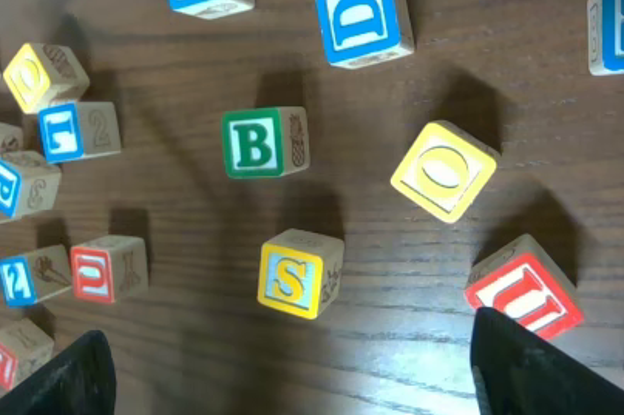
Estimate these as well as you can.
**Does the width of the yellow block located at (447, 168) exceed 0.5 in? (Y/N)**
Y

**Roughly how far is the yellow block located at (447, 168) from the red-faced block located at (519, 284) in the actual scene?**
1.9 in

